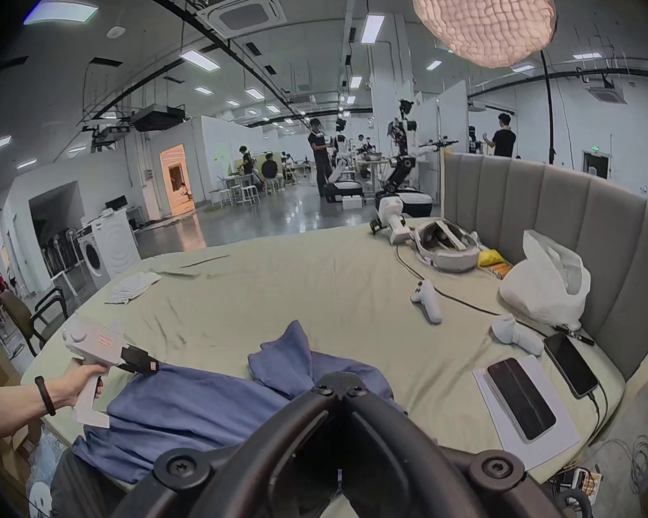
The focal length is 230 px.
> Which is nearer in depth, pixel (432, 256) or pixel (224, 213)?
Pixel (432, 256).
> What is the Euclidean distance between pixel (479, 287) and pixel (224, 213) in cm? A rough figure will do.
About 529 cm.
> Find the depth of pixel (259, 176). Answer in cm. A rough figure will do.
About 631 cm.
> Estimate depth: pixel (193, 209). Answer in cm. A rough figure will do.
About 660 cm.
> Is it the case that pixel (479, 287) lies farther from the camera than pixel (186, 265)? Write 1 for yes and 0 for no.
0
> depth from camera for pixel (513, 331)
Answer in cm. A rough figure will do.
About 35 cm.
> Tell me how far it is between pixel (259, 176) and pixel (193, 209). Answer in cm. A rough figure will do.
About 247 cm.
